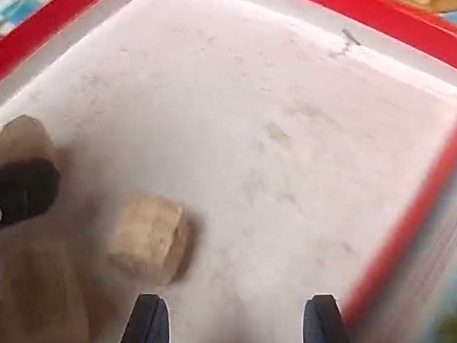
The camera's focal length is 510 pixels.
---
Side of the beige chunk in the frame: left.
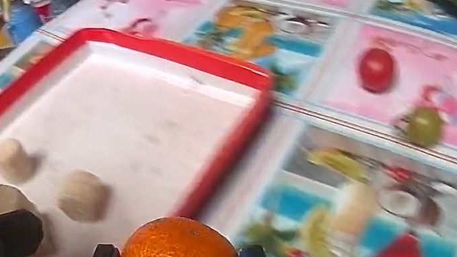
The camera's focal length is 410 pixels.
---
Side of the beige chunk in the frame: left.
